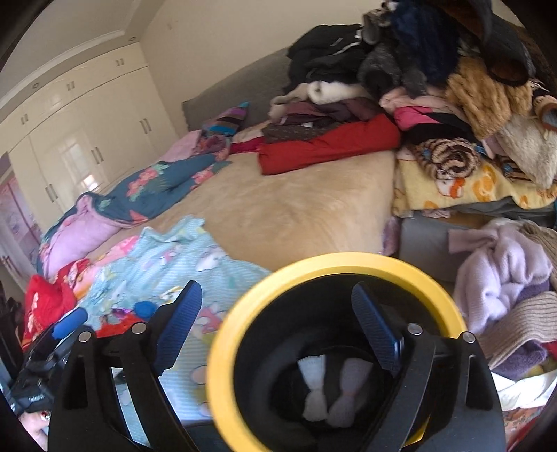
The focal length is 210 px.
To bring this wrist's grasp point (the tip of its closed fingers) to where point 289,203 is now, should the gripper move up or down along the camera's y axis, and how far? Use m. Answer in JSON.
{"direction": "up", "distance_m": 0.098}

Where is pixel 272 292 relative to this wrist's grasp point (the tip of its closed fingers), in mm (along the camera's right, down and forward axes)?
(-7, 41, 120)

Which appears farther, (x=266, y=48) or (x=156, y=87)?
(x=156, y=87)

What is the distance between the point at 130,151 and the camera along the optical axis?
2.231 metres

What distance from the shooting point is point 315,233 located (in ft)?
1.352

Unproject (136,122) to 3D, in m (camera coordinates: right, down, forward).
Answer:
(-1.921, -1.453, 2.187)

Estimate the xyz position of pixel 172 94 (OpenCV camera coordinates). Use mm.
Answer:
(-1384, -1779, 2176)

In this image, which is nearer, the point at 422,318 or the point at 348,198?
the point at 422,318

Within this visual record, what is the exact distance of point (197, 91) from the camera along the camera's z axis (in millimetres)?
1931

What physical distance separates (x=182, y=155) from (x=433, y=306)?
4.473 ft

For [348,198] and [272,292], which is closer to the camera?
[272,292]

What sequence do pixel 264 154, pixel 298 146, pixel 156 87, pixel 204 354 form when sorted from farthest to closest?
pixel 156 87
pixel 264 154
pixel 298 146
pixel 204 354

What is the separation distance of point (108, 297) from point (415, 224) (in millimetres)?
899

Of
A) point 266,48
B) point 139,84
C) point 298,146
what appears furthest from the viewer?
point 139,84

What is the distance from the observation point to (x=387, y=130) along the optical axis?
0.565m

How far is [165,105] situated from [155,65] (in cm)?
67.2

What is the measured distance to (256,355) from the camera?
0.232 metres

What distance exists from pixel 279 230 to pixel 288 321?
211mm

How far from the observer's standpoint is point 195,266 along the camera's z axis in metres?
0.399

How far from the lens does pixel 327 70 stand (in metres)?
0.618

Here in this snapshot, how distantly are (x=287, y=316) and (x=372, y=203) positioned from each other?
1.309 feet

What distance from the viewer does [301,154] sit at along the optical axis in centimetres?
67.1

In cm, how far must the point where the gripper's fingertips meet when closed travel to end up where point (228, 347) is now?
13.1

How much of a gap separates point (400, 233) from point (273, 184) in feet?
1.483

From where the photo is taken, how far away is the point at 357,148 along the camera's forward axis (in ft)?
1.974

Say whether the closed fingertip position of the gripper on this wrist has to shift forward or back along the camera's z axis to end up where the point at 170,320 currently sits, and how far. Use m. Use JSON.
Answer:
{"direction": "back", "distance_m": 0.052}

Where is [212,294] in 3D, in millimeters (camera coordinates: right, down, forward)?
(-105, 108, 326)
